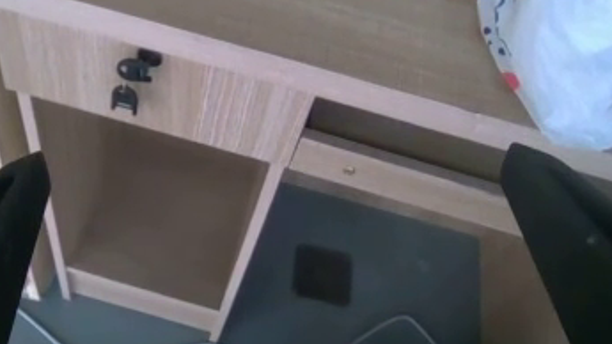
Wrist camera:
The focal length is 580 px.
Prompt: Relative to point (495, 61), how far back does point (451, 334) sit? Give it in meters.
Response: 0.575

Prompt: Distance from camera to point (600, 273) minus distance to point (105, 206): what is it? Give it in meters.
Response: -0.739

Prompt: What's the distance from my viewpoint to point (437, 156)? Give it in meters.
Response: 0.514

